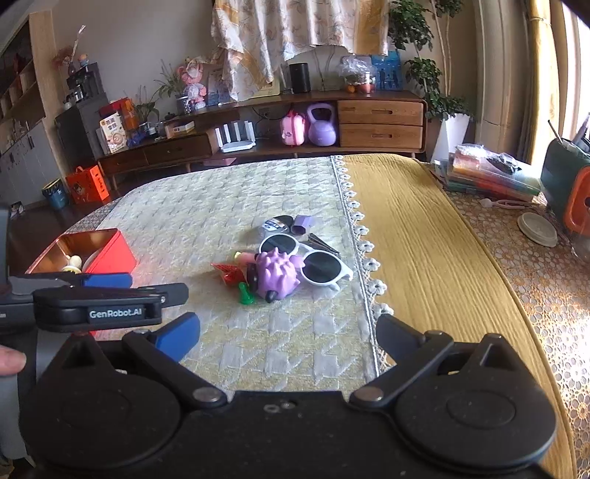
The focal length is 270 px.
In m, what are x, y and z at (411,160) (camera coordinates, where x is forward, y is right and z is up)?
(0.534, 0.265, 0.199)

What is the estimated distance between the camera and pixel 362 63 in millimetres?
1300

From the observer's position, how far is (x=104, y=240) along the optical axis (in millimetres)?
362

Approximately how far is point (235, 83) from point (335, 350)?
1.842 meters

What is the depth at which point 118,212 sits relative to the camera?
52.5cm

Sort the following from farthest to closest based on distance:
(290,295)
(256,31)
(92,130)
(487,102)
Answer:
(92,130) > (256,31) > (487,102) > (290,295)

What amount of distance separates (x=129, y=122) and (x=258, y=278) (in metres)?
2.397

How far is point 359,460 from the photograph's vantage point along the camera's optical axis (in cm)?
3.7

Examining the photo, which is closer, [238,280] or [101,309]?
[101,309]

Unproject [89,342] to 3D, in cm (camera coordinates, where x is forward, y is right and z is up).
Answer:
(6.8, -6.4, -2.9)

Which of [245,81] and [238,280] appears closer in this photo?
[238,280]

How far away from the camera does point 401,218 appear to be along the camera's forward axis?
1.242 ft

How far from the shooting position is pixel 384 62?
1.380 meters

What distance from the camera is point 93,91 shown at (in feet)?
5.586

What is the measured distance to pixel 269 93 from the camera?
161.5cm

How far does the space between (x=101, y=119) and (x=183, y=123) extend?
37.09 inches

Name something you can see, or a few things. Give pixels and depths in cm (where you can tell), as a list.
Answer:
- red tin box (111, 254): 32.0 cm
- green-orange container (568, 188)
- round lid (537, 228)
- wooden sideboard (369, 118): 139.2 cm
- yellow runner (424, 258): 31.0 cm

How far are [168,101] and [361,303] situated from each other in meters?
2.237
